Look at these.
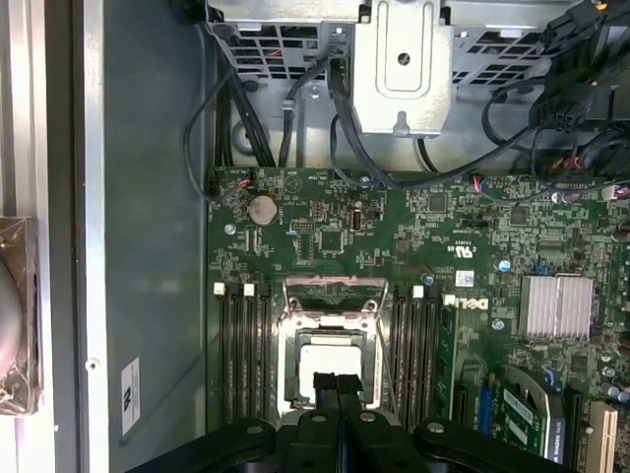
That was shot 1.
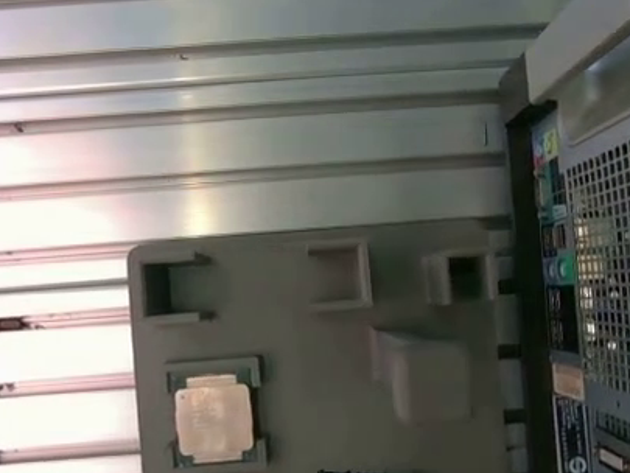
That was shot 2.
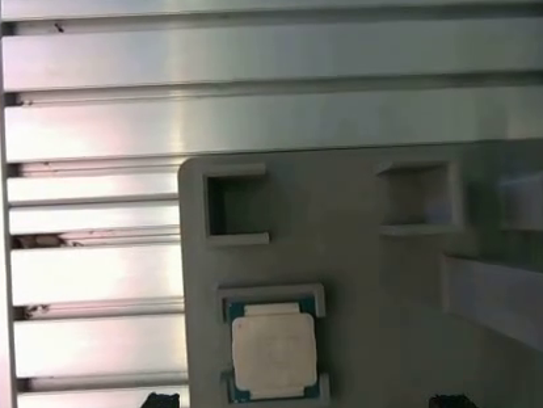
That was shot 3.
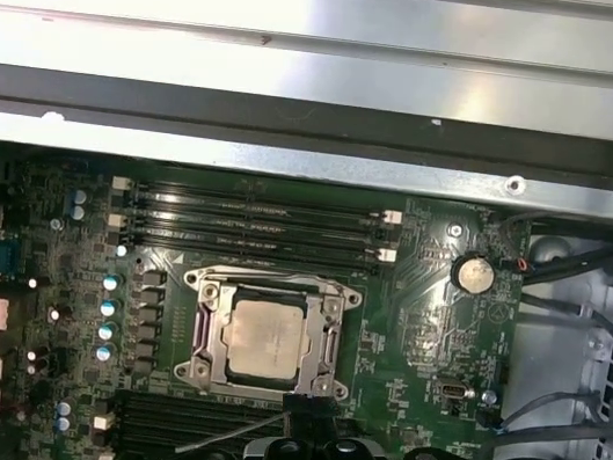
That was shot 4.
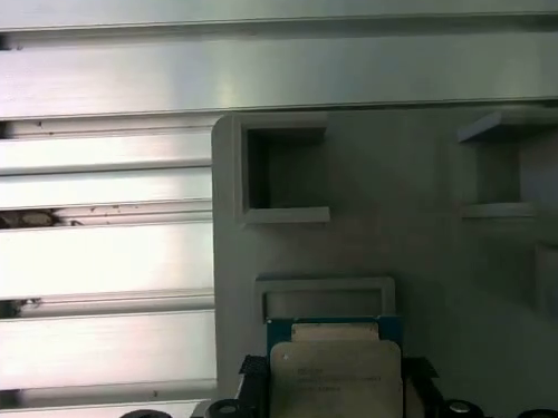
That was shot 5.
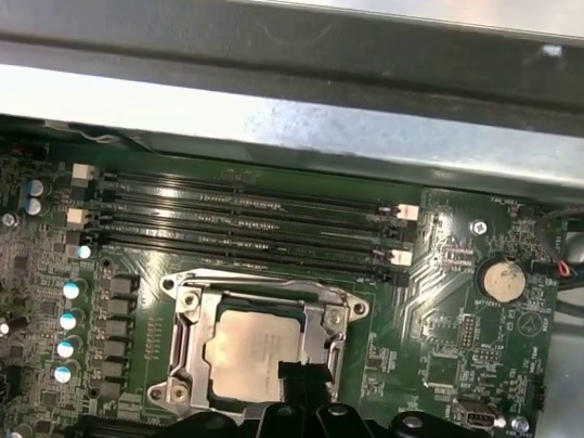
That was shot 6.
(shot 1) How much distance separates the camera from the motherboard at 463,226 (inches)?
I'd estimate 10.9 in.
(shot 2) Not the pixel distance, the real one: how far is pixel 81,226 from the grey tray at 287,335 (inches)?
It's about 5.6 in.
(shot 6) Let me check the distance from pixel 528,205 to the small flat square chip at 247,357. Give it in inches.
approx 6.1 in
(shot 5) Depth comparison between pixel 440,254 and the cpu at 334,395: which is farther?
Pixel 440,254, I'd say.
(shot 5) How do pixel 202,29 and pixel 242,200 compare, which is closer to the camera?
The nearer one is pixel 242,200.
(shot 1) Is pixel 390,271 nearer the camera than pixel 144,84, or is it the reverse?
Pixel 144,84 sits closer.
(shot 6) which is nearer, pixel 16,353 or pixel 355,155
Pixel 355,155 is in front.
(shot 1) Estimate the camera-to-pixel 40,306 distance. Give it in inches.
About 12.1 in.
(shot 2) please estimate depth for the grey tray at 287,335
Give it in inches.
Depth: 14.4 in.
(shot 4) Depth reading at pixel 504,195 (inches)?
It's 4.6 in away.
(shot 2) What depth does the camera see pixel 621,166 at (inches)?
10.7 in, roughly.
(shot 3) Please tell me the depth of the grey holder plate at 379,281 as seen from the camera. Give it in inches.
Its depth is about 11.2 in.
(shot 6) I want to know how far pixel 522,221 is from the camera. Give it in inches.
Around 8.4 in.
